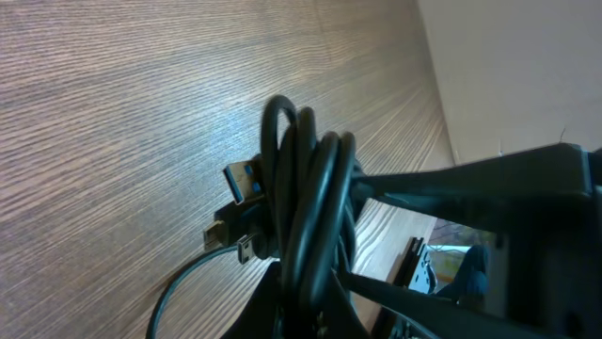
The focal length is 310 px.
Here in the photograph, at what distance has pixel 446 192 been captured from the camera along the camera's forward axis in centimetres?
11.5

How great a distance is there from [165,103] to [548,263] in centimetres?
24.0

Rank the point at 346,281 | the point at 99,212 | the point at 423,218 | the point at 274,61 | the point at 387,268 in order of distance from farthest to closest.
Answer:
the point at 423,218, the point at 387,268, the point at 274,61, the point at 99,212, the point at 346,281

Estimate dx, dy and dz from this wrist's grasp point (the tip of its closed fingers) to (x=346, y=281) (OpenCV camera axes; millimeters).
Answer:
(18, 7, 18)

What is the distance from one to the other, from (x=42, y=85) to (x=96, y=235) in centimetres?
9.2

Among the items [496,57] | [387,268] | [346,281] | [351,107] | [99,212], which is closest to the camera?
[346,281]

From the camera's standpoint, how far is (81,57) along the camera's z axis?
0.187 metres

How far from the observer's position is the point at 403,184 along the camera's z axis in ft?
0.398

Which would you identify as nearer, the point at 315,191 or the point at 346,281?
the point at 315,191

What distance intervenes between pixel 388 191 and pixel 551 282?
6.5 centimetres

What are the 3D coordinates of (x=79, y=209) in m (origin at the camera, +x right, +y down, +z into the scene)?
(-0.132, 0.023, 0.180)

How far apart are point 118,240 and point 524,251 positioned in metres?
0.223

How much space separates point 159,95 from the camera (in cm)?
22.3

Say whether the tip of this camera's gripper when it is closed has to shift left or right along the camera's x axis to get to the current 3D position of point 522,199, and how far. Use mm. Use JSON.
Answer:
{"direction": "right", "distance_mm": 79}

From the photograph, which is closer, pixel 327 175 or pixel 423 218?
pixel 327 175

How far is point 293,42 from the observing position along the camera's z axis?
0.347 metres

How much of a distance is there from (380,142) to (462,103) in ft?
1.339

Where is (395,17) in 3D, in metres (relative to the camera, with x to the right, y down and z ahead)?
(0.183, -0.298, 0.591)

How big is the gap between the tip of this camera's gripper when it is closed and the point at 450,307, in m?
0.051

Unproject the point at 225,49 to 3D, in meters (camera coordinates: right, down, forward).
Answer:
(-0.068, -0.109, 0.273)

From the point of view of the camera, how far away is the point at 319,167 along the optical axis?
9.1 centimetres

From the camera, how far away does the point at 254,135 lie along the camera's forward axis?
0.952ft

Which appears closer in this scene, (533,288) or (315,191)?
(315,191)

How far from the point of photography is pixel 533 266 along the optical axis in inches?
4.92

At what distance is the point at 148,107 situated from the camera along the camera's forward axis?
21.6 cm

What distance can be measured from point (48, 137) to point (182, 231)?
0.101 meters

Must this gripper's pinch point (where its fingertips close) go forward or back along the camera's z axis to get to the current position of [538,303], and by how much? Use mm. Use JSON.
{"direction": "forward", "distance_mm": 24}
